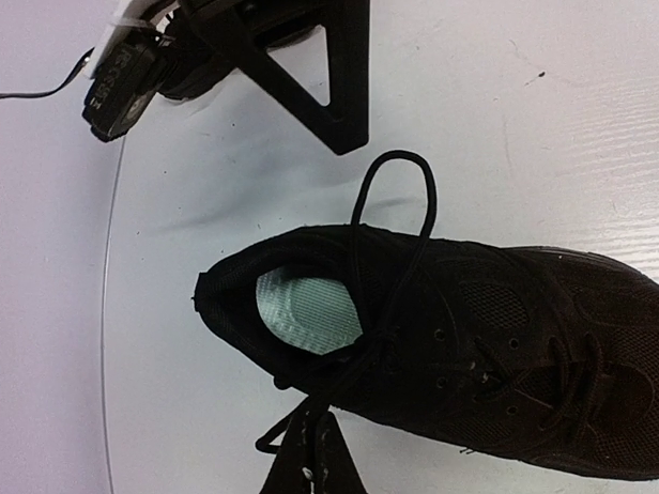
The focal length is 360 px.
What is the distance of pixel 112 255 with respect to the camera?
0.476 meters

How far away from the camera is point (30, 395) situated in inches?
15.59

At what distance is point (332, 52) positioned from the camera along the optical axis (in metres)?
0.123

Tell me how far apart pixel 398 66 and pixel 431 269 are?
18.8cm

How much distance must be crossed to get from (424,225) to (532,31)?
6.31 inches

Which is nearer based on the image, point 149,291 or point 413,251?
point 413,251

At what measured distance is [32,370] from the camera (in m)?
0.407

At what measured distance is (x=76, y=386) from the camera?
0.464 m

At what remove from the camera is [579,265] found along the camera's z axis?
122mm

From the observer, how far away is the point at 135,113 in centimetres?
15.5

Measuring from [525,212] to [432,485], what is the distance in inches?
7.03

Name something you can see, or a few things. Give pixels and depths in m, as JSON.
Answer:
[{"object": "pale green insole", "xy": [306, 311], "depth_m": 0.201}]

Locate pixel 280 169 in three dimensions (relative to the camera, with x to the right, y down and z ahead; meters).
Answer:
(-0.041, -0.066, 0.302)

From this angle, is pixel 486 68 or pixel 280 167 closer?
pixel 486 68

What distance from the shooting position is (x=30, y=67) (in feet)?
1.343

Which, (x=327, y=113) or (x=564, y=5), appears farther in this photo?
(x=564, y=5)

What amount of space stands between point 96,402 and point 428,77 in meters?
0.651

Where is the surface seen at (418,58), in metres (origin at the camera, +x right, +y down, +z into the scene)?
(0.068, -0.141, 0.243)
